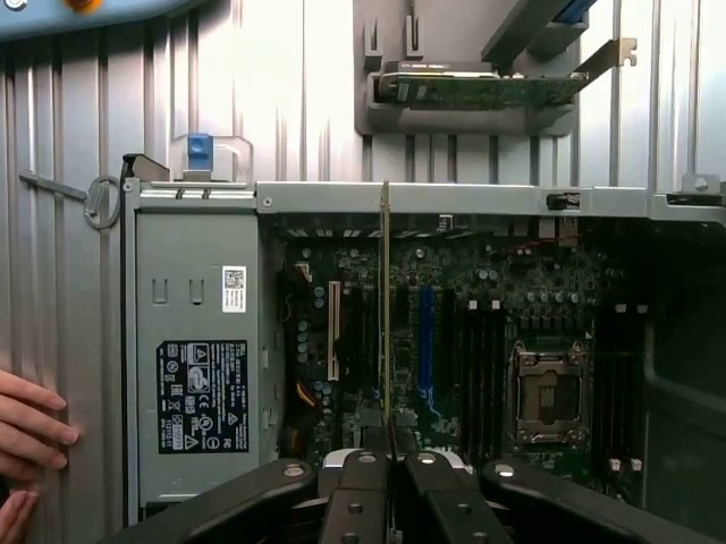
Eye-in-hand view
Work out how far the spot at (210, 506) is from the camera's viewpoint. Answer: 0.084 metres.
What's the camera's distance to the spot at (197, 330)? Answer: 0.247 metres.
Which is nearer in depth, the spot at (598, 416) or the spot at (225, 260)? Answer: The spot at (225, 260).
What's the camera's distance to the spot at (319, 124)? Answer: 0.407 metres.
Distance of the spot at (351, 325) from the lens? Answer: 0.394 metres.
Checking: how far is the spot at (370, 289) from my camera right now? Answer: 0.398 metres.
